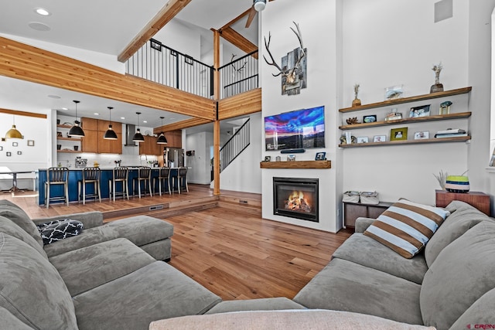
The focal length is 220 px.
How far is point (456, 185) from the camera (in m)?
2.490
